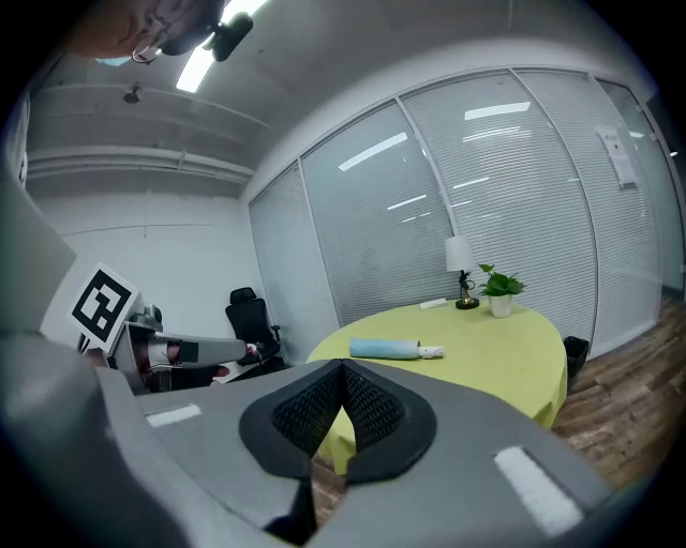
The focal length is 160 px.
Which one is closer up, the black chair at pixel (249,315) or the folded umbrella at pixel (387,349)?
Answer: It looks like the folded umbrella is nearer.
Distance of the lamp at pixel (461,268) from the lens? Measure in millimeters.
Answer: Roughly 701 millimeters from the viewpoint.
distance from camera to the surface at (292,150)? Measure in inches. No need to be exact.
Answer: 59 inches.
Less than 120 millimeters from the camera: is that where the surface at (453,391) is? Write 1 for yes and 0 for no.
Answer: 1
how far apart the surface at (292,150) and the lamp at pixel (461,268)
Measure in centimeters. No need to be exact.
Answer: It comes to 197 centimeters.
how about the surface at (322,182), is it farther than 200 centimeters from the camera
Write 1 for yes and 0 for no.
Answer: 0
